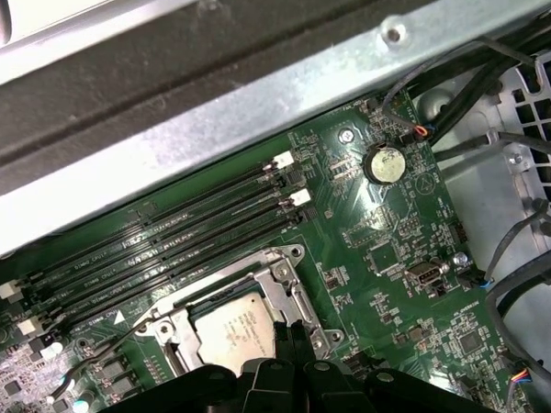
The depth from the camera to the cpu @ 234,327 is 197 mm.
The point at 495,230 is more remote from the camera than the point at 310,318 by 36 mm.
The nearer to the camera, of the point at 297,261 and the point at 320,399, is the point at 320,399.
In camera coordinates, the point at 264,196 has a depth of 200 mm.
